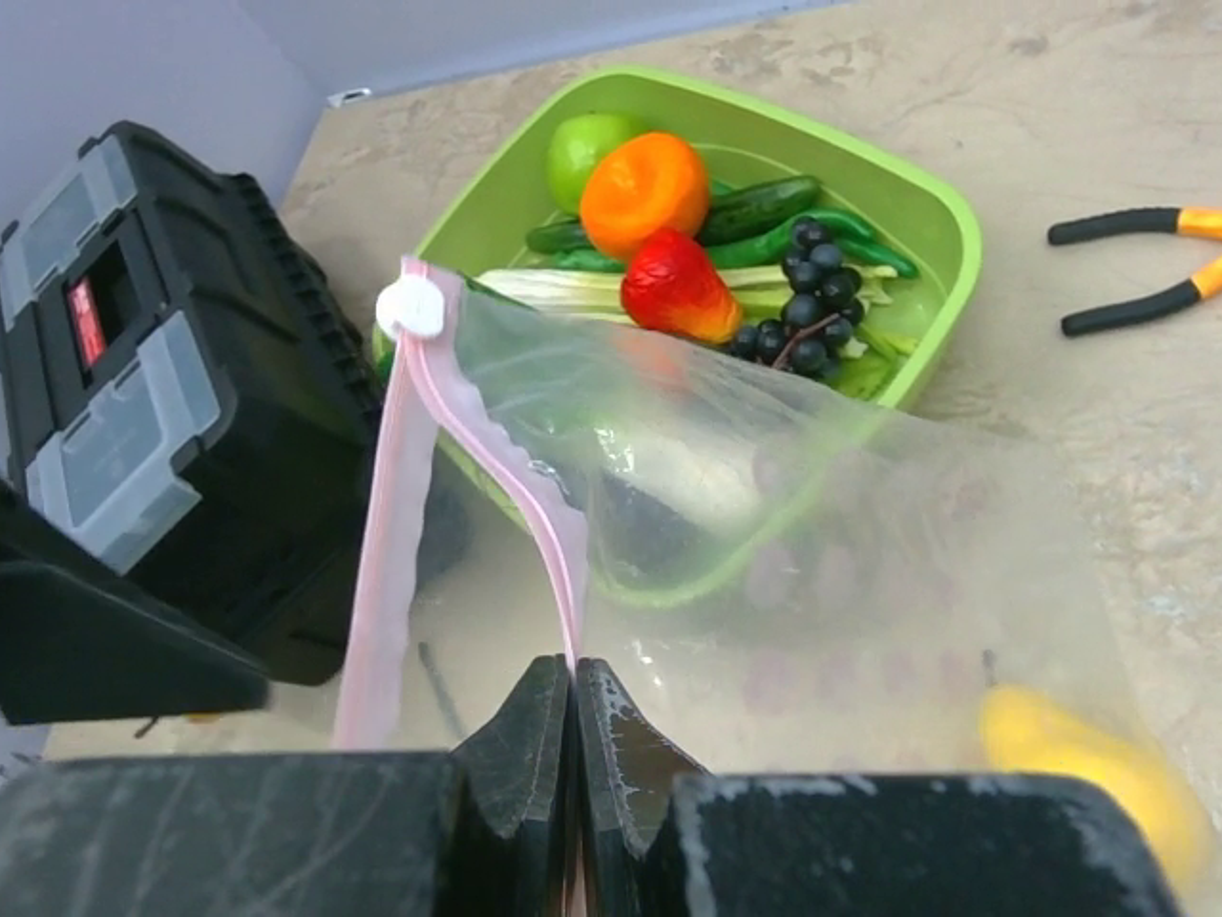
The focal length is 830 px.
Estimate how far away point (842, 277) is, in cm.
44.9
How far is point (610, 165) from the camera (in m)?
0.528
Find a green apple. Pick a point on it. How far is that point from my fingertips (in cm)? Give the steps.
Where the fingertips would meet: pixel (572, 673), depth ≈ 14.6 cm
Green apple: pixel (590, 134), depth ≈ 56.4 cm
Forward = object depth - fingertip depth = 56.4 - 14.6 = 41.8 cm
Right of the fingertips ≈ 0.6 cm
Down from the fingertips ≈ -26.4 cm
Total distance = sqrt(forward^2 + right^2 + down^2) = sqrt(41.8^2 + 0.6^2 + (-26.4)^2) = 49.4 cm
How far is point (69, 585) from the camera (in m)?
0.205
